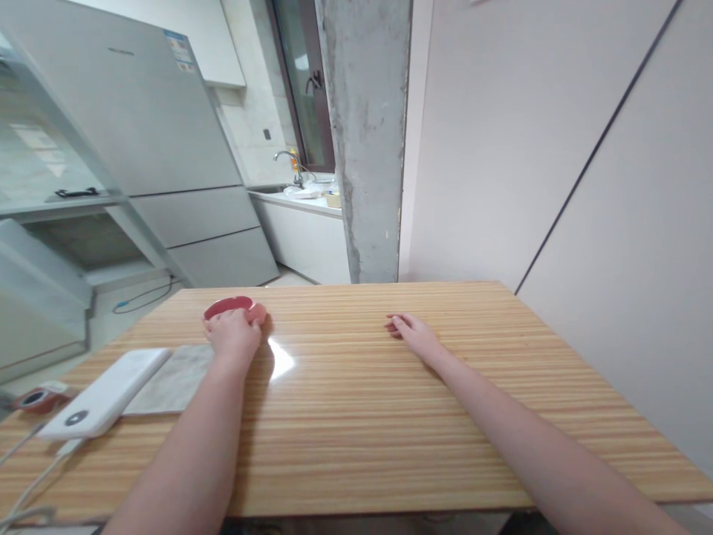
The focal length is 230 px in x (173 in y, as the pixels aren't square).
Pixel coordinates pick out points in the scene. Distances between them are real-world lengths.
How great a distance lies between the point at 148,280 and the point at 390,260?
7.388 feet

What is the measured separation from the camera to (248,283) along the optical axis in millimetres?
1687

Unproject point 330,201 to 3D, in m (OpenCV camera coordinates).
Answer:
(-0.112, -0.396, 1.048)

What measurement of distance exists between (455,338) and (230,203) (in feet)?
4.813

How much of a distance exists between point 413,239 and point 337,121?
1.624 feet

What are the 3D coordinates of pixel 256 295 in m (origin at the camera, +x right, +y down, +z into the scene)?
(-0.254, 0.095, 0.615)

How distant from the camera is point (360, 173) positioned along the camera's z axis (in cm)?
68.2

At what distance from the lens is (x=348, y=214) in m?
0.829

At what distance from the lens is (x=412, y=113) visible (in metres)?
0.531

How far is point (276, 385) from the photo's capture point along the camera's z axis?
0.386 m

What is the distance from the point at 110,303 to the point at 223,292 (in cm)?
200.5

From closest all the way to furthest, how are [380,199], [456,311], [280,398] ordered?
[280,398] < [456,311] < [380,199]

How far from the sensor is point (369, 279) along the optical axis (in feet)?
3.201

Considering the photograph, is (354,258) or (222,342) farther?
(354,258)

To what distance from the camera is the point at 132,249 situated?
328.0 cm

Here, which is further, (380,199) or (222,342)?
(380,199)

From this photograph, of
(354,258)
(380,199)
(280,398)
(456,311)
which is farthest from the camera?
(354,258)

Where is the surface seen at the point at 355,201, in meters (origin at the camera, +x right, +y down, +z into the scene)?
(0.001, -0.291, 0.766)

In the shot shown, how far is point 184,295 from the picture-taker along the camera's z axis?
2.113ft

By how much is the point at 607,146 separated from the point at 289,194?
124.3cm

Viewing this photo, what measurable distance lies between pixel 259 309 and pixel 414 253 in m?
0.538

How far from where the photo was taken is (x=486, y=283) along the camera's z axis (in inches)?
22.83

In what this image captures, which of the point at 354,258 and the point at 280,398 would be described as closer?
the point at 280,398
